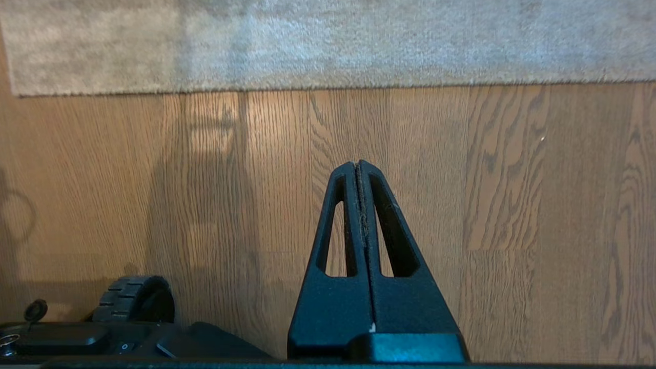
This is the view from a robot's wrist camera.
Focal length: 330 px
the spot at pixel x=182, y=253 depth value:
22.5 inches
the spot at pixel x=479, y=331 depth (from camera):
22.2 inches
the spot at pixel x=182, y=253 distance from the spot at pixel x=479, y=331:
20.8 inches
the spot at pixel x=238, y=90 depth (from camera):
20.4 inches
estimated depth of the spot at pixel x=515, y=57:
19.3 inches
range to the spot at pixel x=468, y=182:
20.8 inches
